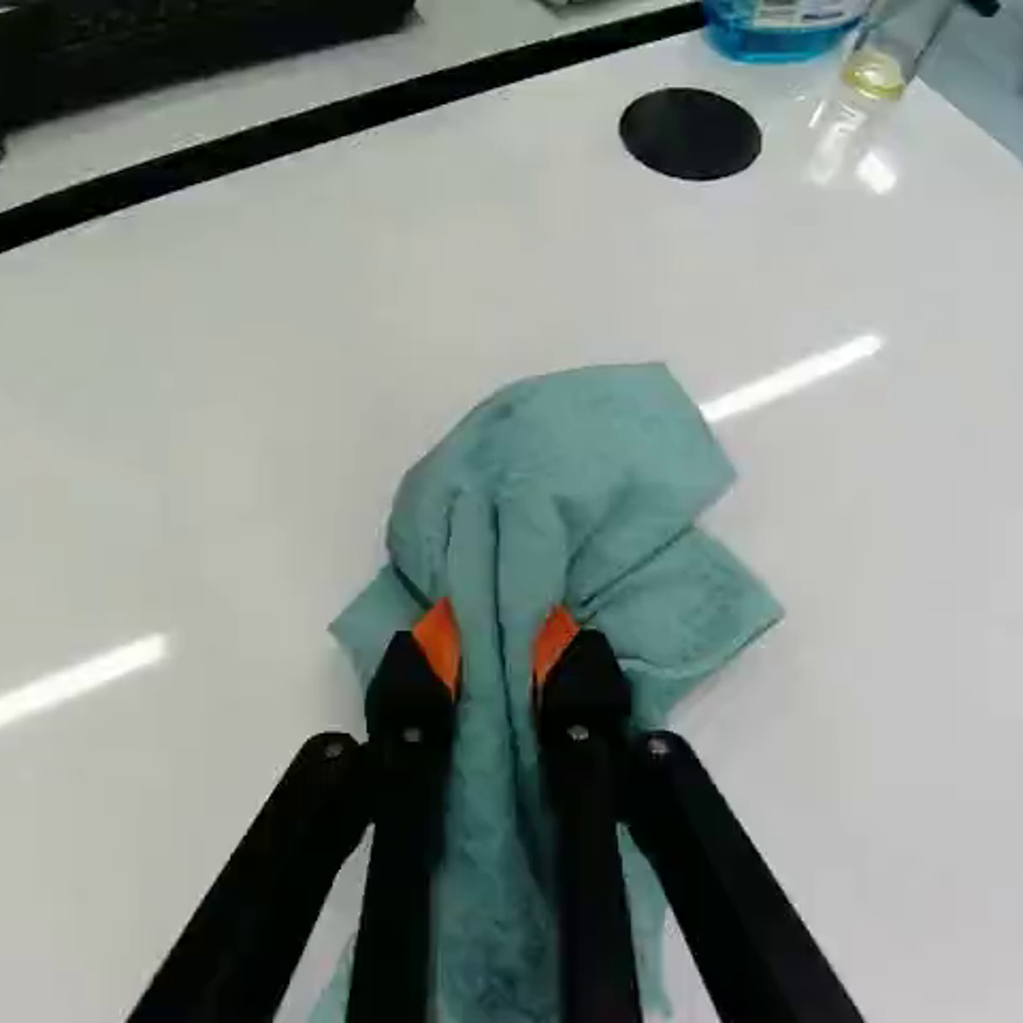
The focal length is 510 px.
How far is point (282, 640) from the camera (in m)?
0.211
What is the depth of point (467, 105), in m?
0.334
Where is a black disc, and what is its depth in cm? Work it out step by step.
Location: (687, 133)
Edge pixels: (621, 134), (759, 134)
Size in pixels = 759 - 621 = 138 px
Actual size ≈ 9.0 cm
Distance from the camera = focal length · actual size / size in pixels = 510 · 9.0 / 138 = 33.3 cm
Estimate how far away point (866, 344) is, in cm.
26.5
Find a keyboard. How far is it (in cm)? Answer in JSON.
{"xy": [35, 62], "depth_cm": 30.7}
